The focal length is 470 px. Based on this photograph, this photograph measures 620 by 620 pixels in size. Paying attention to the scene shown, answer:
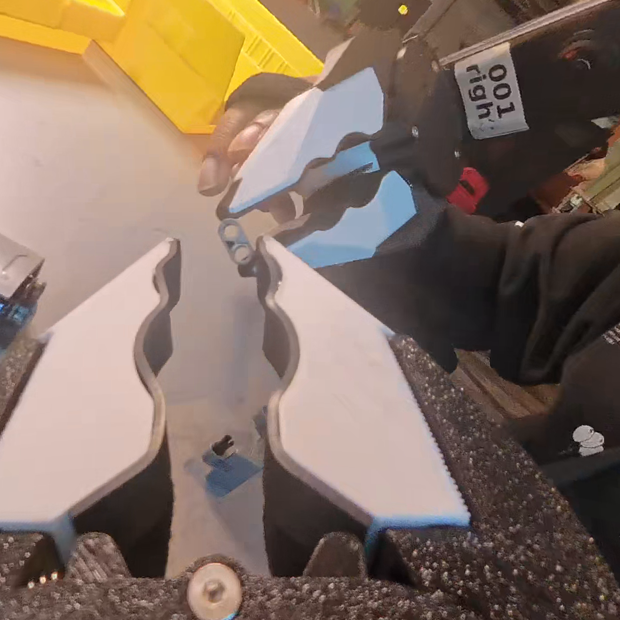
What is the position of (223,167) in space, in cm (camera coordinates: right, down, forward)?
(-4.3, -6.7, 21.6)

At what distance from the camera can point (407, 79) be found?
217 millimetres

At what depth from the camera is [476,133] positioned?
25.5 centimetres

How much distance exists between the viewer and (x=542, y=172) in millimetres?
1281

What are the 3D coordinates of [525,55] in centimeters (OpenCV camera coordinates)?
(8.8, -10.9, 21.8)

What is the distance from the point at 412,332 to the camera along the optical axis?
0.44m

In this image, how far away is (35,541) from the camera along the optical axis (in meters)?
0.06

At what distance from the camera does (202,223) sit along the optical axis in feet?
1.13

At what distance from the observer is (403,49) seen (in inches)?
8.53

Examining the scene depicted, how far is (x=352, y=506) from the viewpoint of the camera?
68 millimetres

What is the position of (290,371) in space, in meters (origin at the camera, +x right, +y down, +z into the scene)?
(-0.005, 0.012, 0.092)

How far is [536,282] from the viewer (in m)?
0.42
